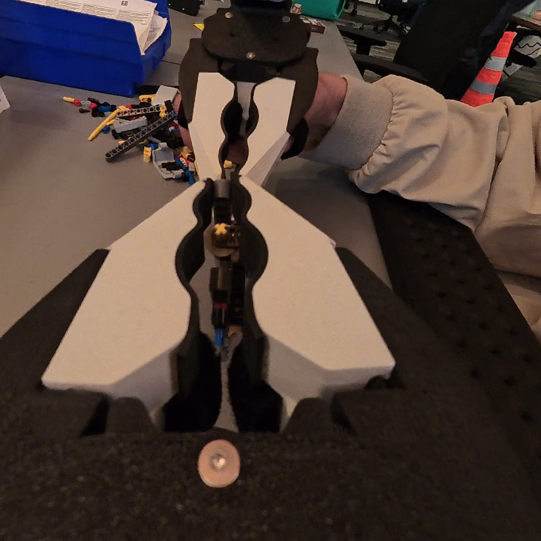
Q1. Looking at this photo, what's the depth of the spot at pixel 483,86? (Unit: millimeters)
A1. approx. 1867 mm

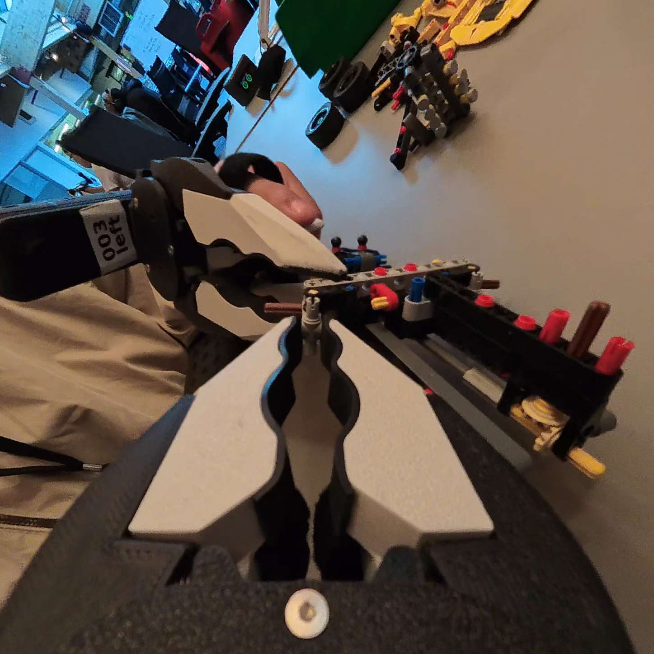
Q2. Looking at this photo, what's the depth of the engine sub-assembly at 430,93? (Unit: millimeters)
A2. approx. 275 mm

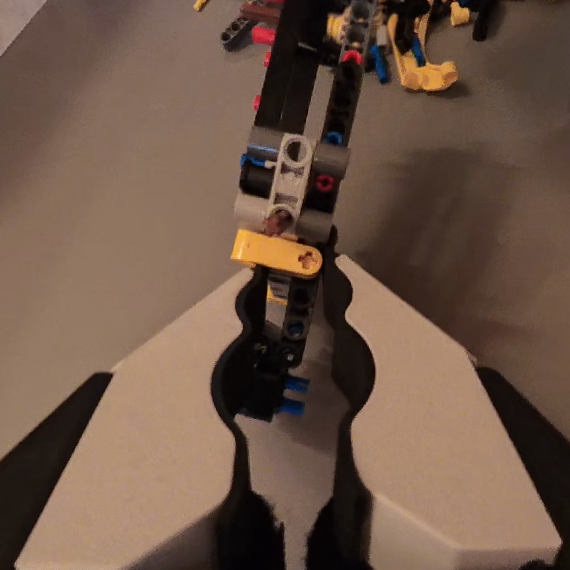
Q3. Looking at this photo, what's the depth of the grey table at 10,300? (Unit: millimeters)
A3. approx. 247 mm

